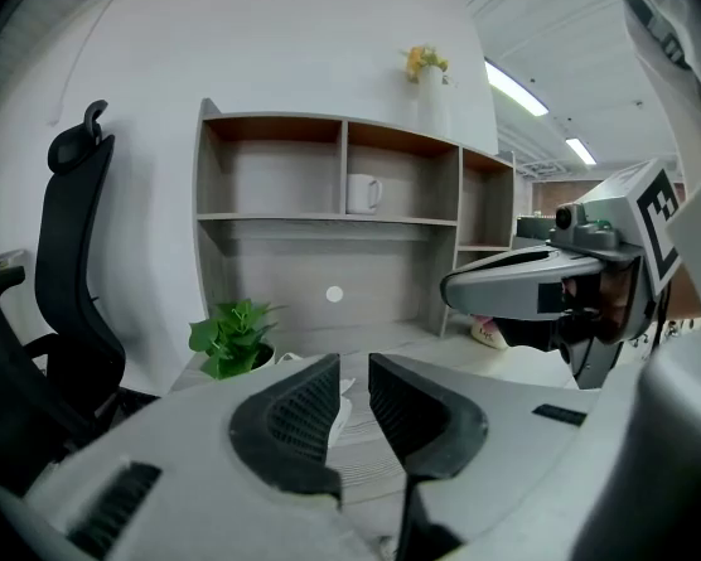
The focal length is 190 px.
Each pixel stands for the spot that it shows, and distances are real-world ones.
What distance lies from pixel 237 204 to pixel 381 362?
0.514 meters

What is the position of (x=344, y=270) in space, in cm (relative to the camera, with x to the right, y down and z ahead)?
(-1.6, -2.9, 54.8)

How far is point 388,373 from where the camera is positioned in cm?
9.4

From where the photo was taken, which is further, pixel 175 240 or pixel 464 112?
pixel 464 112

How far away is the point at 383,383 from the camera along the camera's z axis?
9.9 centimetres

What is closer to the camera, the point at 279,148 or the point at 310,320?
the point at 279,148

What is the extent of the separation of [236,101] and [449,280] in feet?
2.144

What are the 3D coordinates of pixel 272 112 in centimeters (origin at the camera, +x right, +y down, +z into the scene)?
(-15.8, -33.2, 28.3)

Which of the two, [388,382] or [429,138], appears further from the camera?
[429,138]

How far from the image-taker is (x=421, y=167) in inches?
19.90

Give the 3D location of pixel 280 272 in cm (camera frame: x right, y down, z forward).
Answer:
(-19.4, -1.9, 51.1)

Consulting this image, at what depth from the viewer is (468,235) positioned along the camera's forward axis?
2.005 ft

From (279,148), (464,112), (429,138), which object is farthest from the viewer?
(464,112)

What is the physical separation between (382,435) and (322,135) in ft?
2.083

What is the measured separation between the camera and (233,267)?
478mm

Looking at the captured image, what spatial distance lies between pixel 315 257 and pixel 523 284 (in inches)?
18.83

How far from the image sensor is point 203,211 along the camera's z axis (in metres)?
0.335

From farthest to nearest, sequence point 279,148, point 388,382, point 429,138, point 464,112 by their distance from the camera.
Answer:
point 464,112, point 279,148, point 429,138, point 388,382

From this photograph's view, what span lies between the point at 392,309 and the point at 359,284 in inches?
5.90

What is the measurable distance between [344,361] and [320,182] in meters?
0.462

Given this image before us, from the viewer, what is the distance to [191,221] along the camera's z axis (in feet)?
1.355

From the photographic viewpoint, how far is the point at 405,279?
600 mm

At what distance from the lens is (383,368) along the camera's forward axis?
9.9 cm
